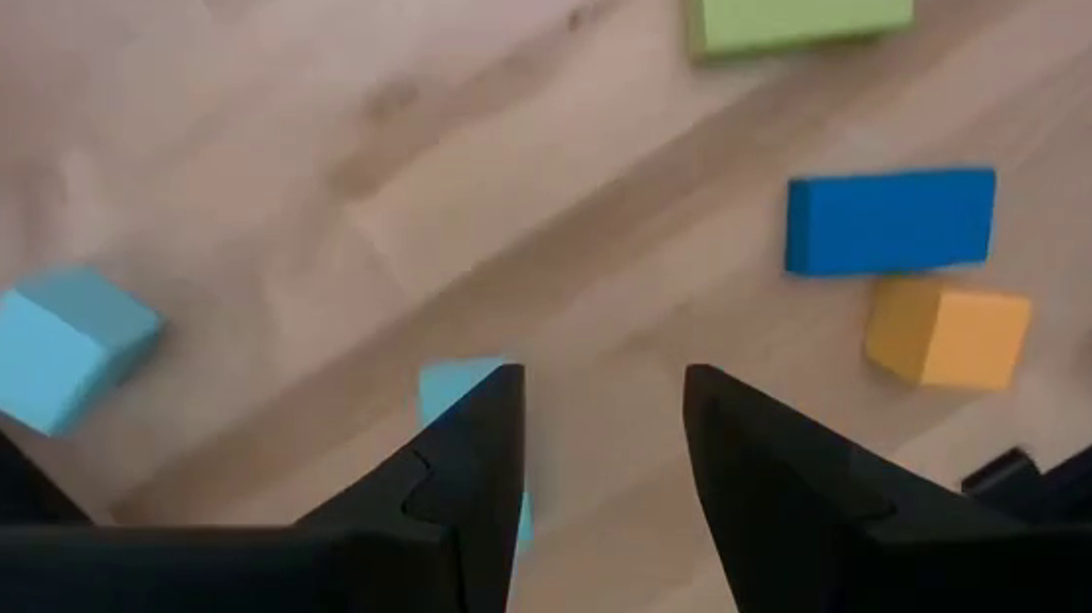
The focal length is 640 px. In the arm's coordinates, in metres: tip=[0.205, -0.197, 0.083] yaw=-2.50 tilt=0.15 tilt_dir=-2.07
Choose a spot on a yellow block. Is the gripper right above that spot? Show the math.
Yellow block: at (944, 329)
Going straight down, the gripper lands at: (532, 264)
Offset right in the image ~ 0.116 m
Offset up in the image ~ -0.017 m
Image right, in the arm's axes = (cos(yaw), sin(yaw)) = (cos(-2.50), sin(-2.50)) = (-0.801, -0.598)
Image up, in the arm's axes = (-sin(yaw), cos(yaw)) = (0.598, -0.801)
Move = offset right * image right + offset up * image up = 0.116 * (-0.801, -0.598) + (-0.017) * (0.598, -0.801) = (-0.103, -0.056) m
New position = tip + move = (0.205, -0.197) + (-0.103, -0.056) = (0.102, -0.253) m
Length of the move = sqrt((-0.103)**2 + (-0.056)**2) = 0.117 m
Lined up (within 0.02 m)? 0.117 >= 0.02, so no
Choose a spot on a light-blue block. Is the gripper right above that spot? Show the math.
Light-blue block: at (62, 339)
Going straight down, the gripper lands at: (532, 264)
Offset right in the image ~ -0.123 m
Offset up in the image ~ -0.007 m
Image right, in the arm's axes = (cos(yaw), sin(yaw)) = (cos(-2.50), sin(-2.50)) = (-0.801, -0.598)
Image up, in the arm's axes = (-sin(yaw), cos(yaw)) = (0.598, -0.801)
Move = offset right * image right + offset up * image up = -0.123 * (-0.801, -0.598) + (-0.007) * (0.598, -0.801) = (0.094, 0.079) m
New position = tip + move = (0.205, -0.197) + (0.094, 0.079) = (0.299, -0.118) m
Length of the move = sqrt(0.094**2 + 0.079**2) = 0.123 m
Lined up (within 0.02 m)? 0.123 >= 0.02, so no
